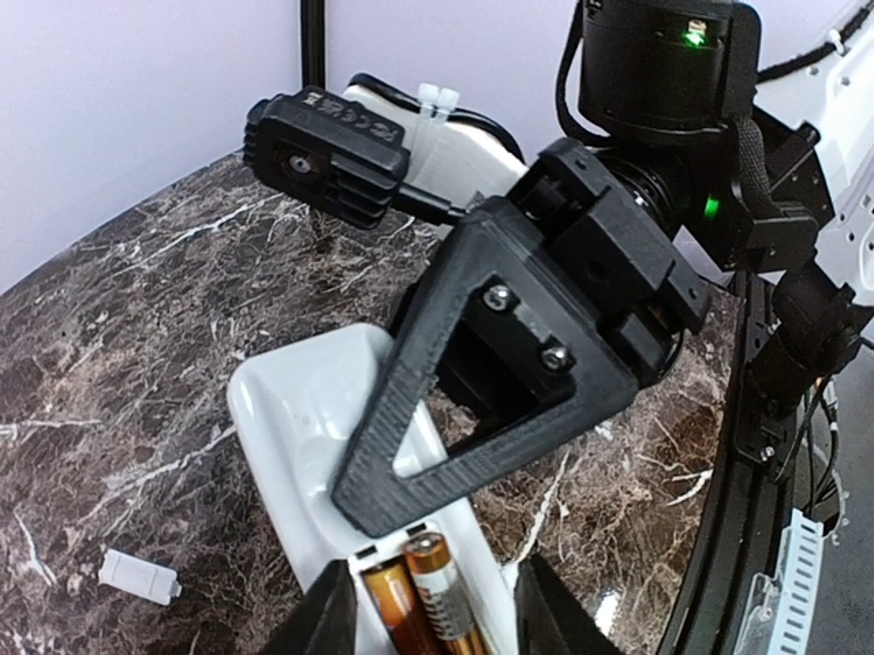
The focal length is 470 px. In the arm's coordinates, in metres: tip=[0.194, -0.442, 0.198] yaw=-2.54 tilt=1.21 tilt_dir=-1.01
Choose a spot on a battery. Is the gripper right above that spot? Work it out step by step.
Battery: at (432, 566)
Going straight down, the gripper lands at: (433, 585)
Offset right in the image ≈ -0.001 m
Offset up in the image ≈ 0.004 m
Image right, in the arm's axes = (cos(yaw), sin(yaw)) = (cos(-2.54), sin(-2.54)) = (-0.824, -0.566)
Image up, in the arm's axes = (-sin(yaw), cos(yaw)) = (0.566, -0.824)
Move = offset right × image right + offset up × image up = -0.001 × (-0.824, -0.566) + 0.004 × (0.566, -0.824) = (0.003, -0.003) m
Target = tip + move = (0.194, -0.442) + (0.003, -0.003) = (0.197, -0.445) m
Distance to move = √(0.003² + (-0.003)²) = 0.004 m
Lined up (within 0.02 m)? 0.004 < 0.02, so yes
